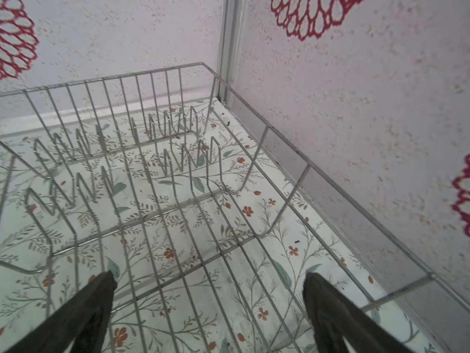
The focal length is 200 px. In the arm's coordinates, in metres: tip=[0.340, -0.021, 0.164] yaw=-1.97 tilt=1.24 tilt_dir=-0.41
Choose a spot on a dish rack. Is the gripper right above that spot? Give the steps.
Dish rack: pixel (144, 190)
Where the gripper would land: (205, 335)
Offset right in the image ≈ -0.099 m
Offset up in the image ≈ 0.174 m
Image right, in the arm's axes = (cos(yaw), sin(yaw)) = (cos(-1.97), sin(-1.97)) = (-0.389, -0.921)
Image up, in the arm's axes = (-sin(yaw), cos(yaw)) = (0.921, -0.389)
Move = offset right * image right + offset up * image up = -0.099 * (-0.389, -0.921) + 0.174 * (0.921, -0.389) = (0.199, 0.023) m
Goal = tip + move = (0.340, -0.021) + (0.199, 0.023) = (0.539, 0.002) m
Distance to move = sqrt(0.199^2 + 0.023^2) = 0.200 m
Lined up (within 0.02 m)? 0.200 >= 0.02, so no
